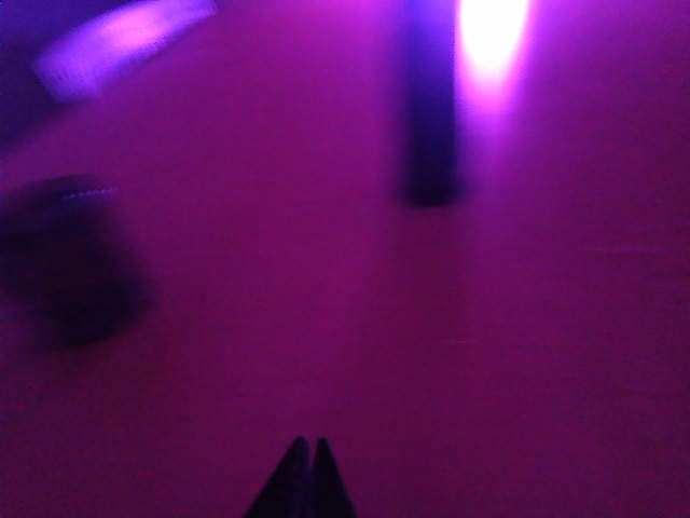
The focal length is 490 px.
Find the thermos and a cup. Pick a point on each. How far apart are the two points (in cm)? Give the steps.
Thermos: at (431, 120), depth ≈ 38.9 cm
Cup: at (65, 264), depth ≈ 32.7 cm
Difference across the image ≈ 27.8 cm
Depth difference = 38.9 - 32.7 = 6.2 cm
Distance = sqrt(difference across the image^2 + depth difference^2) = sqrt(27.8^2 + 6.2^2) = 28.5 cm
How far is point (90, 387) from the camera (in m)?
0.335
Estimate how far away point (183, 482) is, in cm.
27.0
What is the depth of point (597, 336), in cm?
29.8
